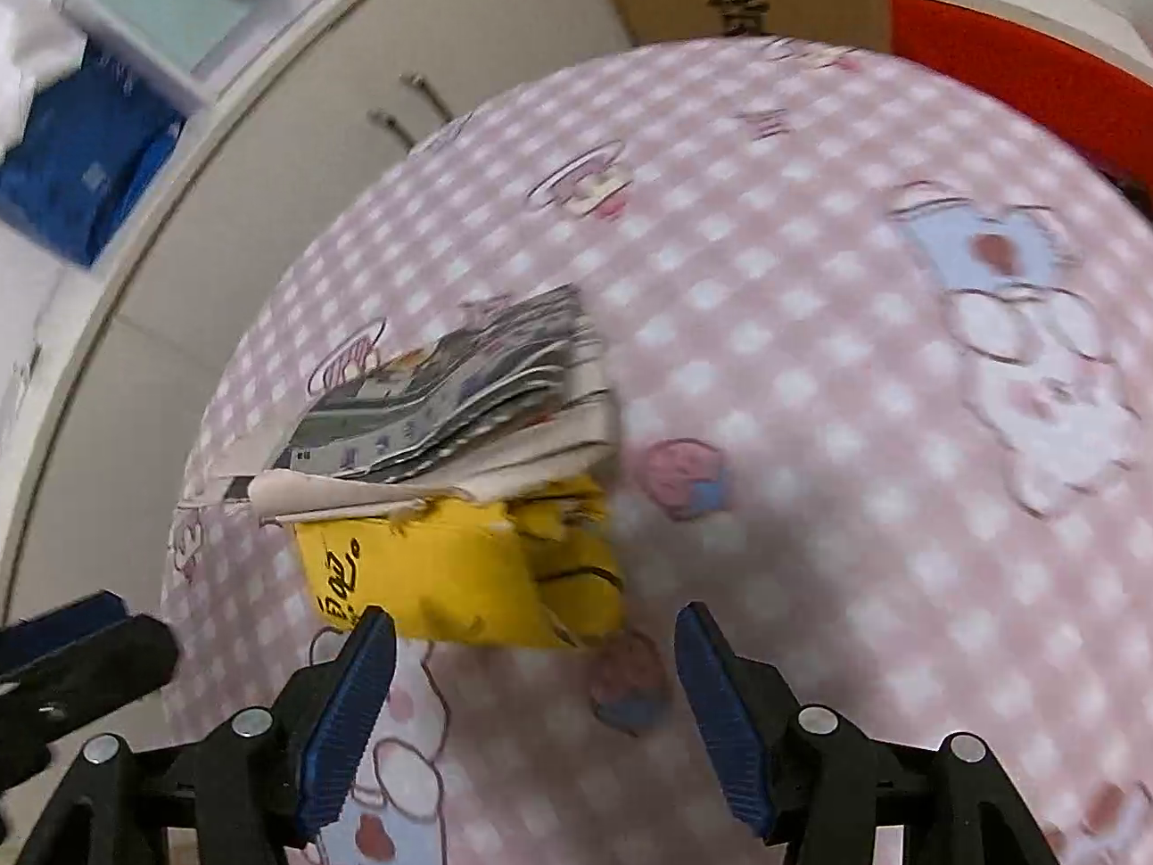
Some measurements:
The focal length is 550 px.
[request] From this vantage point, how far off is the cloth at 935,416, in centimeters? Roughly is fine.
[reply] 14cm.
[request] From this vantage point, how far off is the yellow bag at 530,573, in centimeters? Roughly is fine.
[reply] 13cm.
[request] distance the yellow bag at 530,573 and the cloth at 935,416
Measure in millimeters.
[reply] 135mm.
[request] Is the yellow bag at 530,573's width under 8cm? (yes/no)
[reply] Yes.
